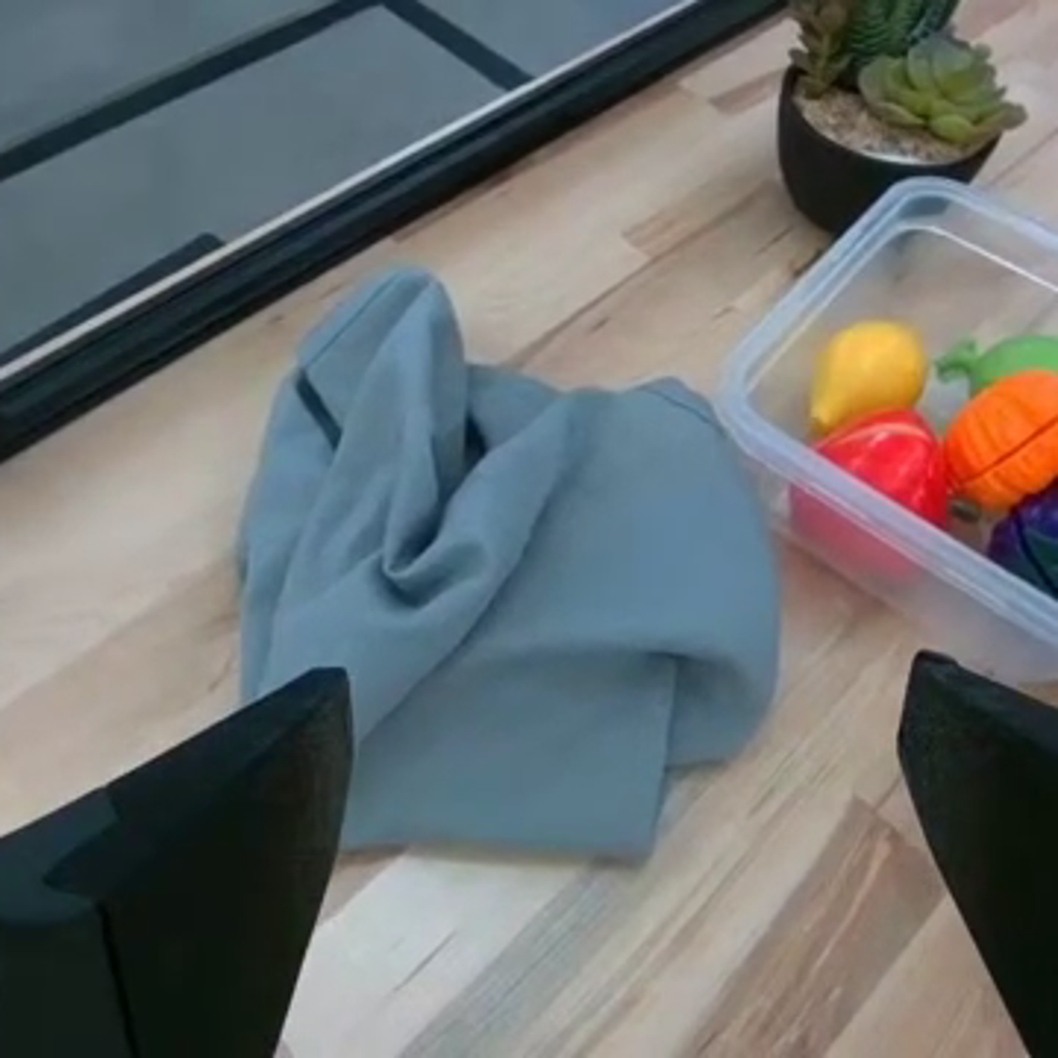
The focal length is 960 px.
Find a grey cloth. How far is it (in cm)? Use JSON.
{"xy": [495, 589], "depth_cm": 28.8}
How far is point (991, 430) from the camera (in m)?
0.341
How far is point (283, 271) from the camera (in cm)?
42.9
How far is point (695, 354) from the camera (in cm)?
42.6
